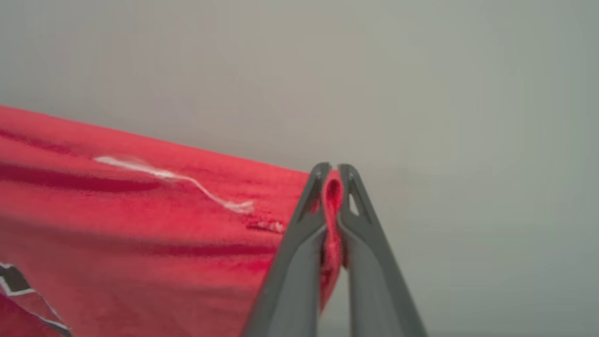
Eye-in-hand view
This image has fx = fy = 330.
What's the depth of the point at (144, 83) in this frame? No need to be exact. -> 28 centimetres or so.
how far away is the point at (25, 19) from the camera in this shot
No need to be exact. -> Depth: 26 centimetres.
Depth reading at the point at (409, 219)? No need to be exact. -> That's 33 centimetres.
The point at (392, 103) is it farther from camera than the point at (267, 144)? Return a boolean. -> false
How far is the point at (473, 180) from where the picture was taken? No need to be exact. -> Estimated at 29 centimetres.
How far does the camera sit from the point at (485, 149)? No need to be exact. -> 27 centimetres.
